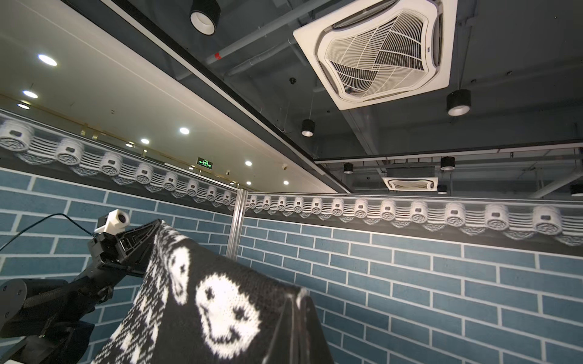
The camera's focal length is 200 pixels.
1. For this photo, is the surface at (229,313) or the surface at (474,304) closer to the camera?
the surface at (229,313)
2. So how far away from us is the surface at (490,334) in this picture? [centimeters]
44.7 cm
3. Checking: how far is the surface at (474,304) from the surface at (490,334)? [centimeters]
5.7 cm
